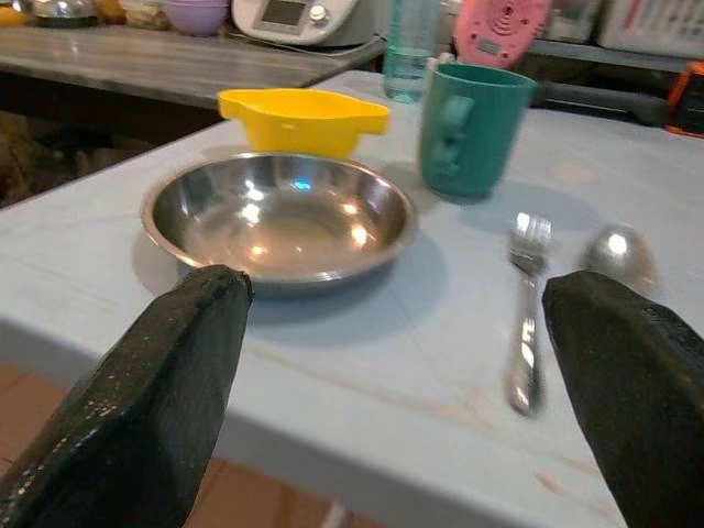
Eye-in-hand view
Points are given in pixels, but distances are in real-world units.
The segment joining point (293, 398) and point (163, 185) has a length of 15.8 cm.
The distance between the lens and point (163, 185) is 26.4 cm.
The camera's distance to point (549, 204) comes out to 37.9 cm.
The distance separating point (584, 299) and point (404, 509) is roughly 12.0 cm.
